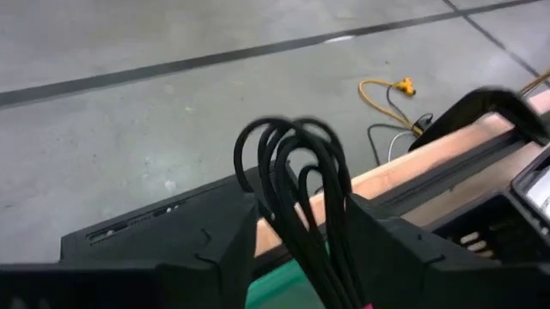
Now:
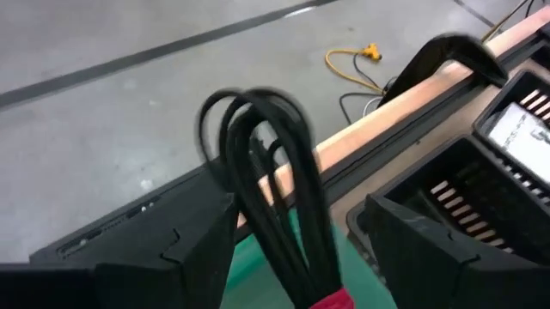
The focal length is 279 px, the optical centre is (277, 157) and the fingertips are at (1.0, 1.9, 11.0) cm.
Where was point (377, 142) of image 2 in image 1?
[411, 185]
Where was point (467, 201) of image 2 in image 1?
[497, 256]
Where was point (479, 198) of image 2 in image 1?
[512, 256]
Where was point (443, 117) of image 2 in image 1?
[480, 167]
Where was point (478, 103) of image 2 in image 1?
[517, 158]
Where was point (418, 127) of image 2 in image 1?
[453, 174]
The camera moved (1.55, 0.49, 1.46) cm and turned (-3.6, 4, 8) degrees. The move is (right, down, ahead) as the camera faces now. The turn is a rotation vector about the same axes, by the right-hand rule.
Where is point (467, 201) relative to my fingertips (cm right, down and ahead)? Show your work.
Match in image 1: (497, 256)
Lens distortion: small
Without the rotation = (497, 256) rotated by (3.6, -4, -8) degrees = (473, 204)
Shift in x = 473 − 467 = 6 px, too small to triangulate
Depth ≈ 19.2 cm
Right of the camera = (x − centre x) × depth ÷ focal length = (467 − 277) × 19.2 ÷ 279 = 13.1 cm
Down from the camera = (y − centre y) × depth ÷ focal length = (201 − 157) × 19.2 ÷ 279 = 3.0 cm
From the fingertips = (right, down, depth) − fingertips = (13.1, 3.0, 19.2) − (1.0, 1.9, 11.0) = (12.1, 1.1, 8.2) cm
Would closing now pinch that exact spot? no
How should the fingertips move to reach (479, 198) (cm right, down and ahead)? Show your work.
Match in image 1: (512, 256)
Lens distortion: small
Without the rotation = (512, 256) rotated by (3.6, -4, -8) degrees = (487, 202)
Shift in x = 487 − 479 = 8 px, too small to triangulate
Depth ≈ 18.5 cm
Right of the camera ≈ 13.6 cm
Down from the camera ≈ 2.8 cm
From the fingertips = (right, down, depth) − fingertips = (13.6, 2.8, 18.5) − (1.0, 1.9, 11.0) = (12.6, 0.9, 7.5) cm
Would closing now pinch that exact spot? no
